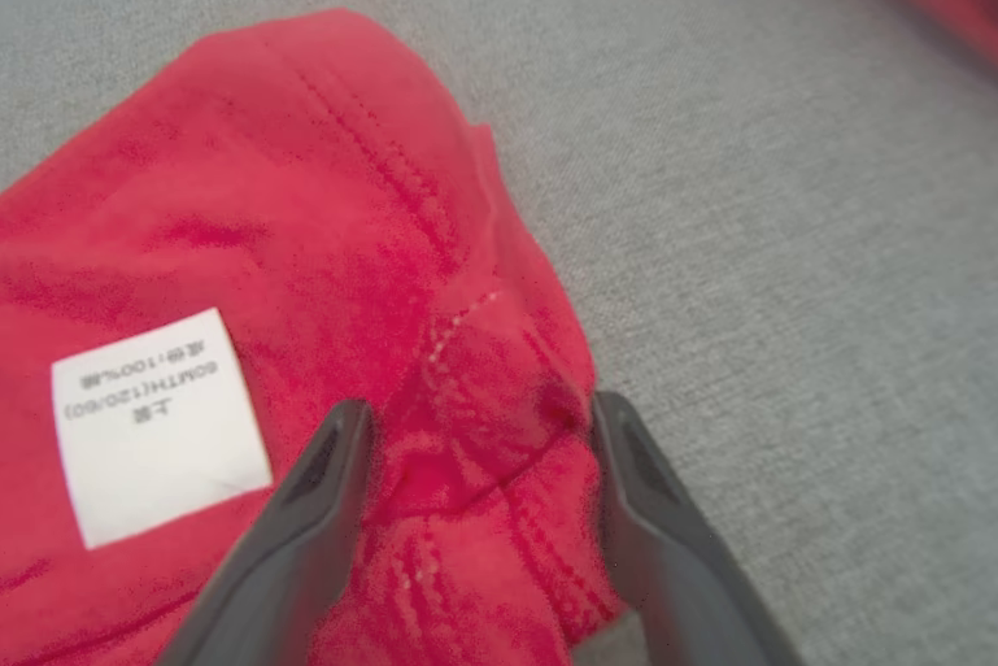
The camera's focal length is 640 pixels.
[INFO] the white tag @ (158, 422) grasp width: 2.9 cm
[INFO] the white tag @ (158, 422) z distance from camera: 9.6 cm
